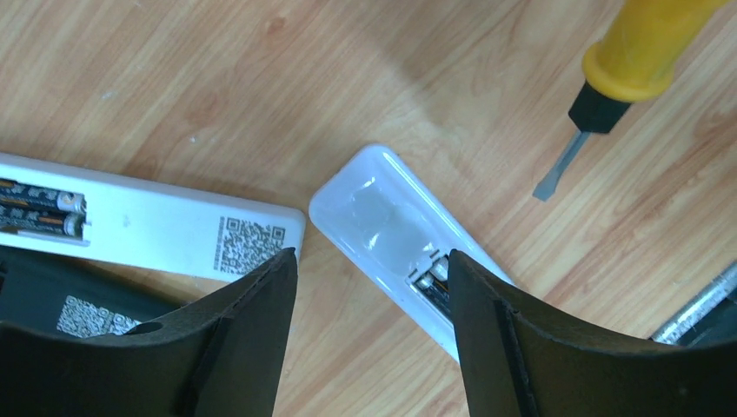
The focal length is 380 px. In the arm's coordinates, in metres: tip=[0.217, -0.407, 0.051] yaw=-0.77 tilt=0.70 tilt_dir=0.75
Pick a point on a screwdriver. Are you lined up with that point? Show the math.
Screwdriver: pixel (656, 26)
Where the gripper would land if lowered vertically: (368, 234)
Error right in the image ≈ 0.051 m
Error up in the image ≈ 0.067 m
Image right, in the arm's axes = (cos(yaw), sin(yaw)) = (cos(-0.77), sin(-0.77)) = (0.718, -0.696)
Image up, in the arm's axes = (-sin(yaw), cos(yaw)) = (0.696, 0.718)
Move = error right × image right + error up × image up = 0.051 × (0.718, -0.696) + 0.067 × (0.696, 0.718) = (0.083, 0.013) m
New position = tip + move = (0.217, -0.407) + (0.083, 0.013) = (0.300, -0.394) m
Distance to move = √(0.083² + 0.013²) = 0.084 m
Lined up (within 0.02 m)? 0.084 ≥ 0.02, so no
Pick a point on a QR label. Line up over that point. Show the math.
QR label: pixel (249, 241)
Where the gripper would land if lowered vertically: (368, 234)
Error right in the image ≈ -0.053 m
Error up in the image ≈ 0.000 m
Image right, in the arm's axes = (cos(yaw), sin(yaw)) = (cos(-0.77), sin(-0.77)) = (0.718, -0.696)
Image up, in the arm's axes = (-sin(yaw), cos(yaw)) = (0.696, 0.718)
Move = error right × image right + error up × image up = -0.053 × (0.718, -0.696) + 0.000 × (0.696, 0.718) = (-0.038, 0.037) m
New position = tip + move = (0.217, -0.407) + (-0.038, 0.037) = (0.179, -0.370) m
Distance to move = √((-0.038)² + 0.037²) = 0.053 m
Lined up already (within 0.02 m)? 0.053 ≥ 0.02, so no
